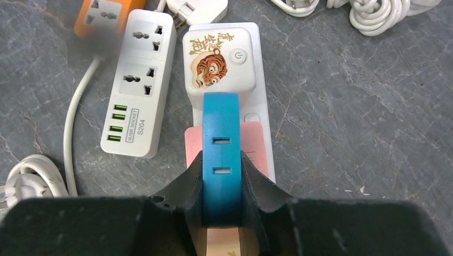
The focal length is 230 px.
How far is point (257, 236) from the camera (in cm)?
6.2
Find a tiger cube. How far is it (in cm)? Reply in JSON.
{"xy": [219, 66], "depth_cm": 18.2}
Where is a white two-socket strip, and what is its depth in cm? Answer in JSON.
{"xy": [132, 125], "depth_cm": 22.8}
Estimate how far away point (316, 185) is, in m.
0.261
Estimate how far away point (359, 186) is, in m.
0.264
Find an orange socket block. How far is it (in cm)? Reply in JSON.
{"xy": [102, 13], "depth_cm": 24.6}
